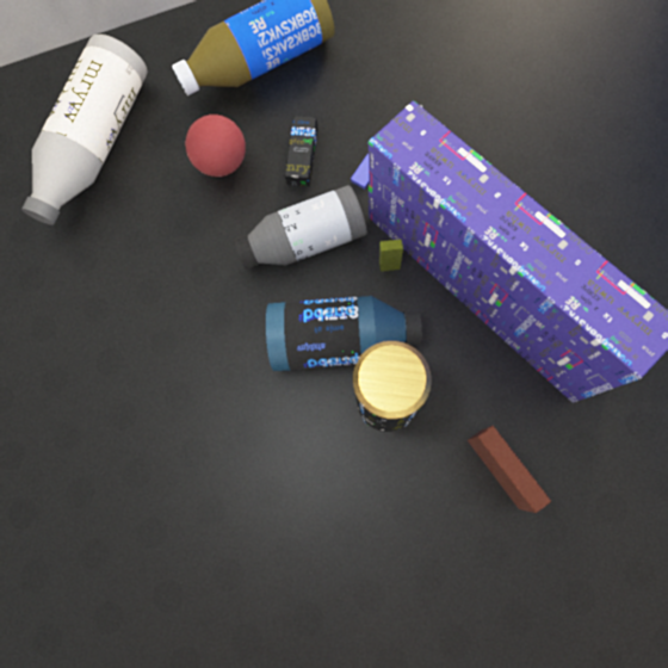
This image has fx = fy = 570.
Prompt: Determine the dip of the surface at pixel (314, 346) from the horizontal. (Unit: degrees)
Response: 34°

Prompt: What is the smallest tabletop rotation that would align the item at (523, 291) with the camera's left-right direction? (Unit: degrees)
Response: 46°

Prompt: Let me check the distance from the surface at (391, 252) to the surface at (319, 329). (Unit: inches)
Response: 3.8 in

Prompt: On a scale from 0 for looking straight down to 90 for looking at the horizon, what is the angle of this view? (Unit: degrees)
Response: 14°

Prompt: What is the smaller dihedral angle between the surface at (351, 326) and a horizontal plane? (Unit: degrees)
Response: 5°

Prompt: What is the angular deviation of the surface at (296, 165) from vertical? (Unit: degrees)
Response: 90°

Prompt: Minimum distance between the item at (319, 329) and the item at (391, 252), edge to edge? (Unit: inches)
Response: 1.4 in

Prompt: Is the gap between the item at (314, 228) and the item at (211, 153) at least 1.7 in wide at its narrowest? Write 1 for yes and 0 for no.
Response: 1

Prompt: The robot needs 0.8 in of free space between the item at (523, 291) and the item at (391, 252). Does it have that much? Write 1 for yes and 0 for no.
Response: 0

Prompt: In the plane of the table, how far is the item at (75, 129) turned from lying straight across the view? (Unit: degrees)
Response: 70°

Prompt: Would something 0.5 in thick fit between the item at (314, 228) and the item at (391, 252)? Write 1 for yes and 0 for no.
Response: 1

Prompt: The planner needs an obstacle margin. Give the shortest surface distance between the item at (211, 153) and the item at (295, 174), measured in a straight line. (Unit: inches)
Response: 1.6 in

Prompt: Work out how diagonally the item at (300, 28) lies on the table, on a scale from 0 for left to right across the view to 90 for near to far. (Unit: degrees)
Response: 29°

